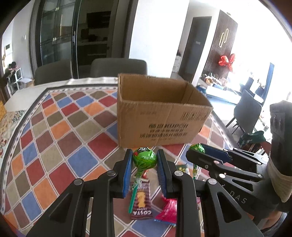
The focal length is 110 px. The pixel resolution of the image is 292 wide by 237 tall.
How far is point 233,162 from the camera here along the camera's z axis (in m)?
0.12

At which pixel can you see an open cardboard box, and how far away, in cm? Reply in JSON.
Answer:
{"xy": [160, 120], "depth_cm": 23.6}

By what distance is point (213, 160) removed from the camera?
11.2 centimetres

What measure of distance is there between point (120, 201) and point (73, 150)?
7.24 inches

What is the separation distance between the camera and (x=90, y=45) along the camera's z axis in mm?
2252

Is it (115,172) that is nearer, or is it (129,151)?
(115,172)

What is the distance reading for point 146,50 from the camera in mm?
1140

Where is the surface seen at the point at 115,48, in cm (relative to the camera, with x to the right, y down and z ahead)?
(-39.5, -101.9, 122.5)

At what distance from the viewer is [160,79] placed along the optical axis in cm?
31.6

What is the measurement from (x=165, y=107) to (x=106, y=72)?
56.9 cm

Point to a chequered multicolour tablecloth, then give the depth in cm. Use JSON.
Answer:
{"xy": [60, 137], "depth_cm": 27.7}

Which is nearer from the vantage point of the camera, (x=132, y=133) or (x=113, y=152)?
(x=132, y=133)

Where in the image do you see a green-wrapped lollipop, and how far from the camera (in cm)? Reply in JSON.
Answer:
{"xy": [144, 157], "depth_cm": 10.3}

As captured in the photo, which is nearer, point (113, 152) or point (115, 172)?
point (115, 172)

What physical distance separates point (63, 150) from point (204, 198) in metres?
0.33

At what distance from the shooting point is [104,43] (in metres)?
2.30

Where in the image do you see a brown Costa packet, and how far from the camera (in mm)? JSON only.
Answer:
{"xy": [141, 204], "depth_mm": 193}

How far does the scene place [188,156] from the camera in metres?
0.14

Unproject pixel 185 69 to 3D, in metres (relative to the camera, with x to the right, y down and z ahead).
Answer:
(1.294, -1.691, 3.045)

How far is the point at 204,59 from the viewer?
199.7cm

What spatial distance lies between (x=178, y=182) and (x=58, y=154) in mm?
316
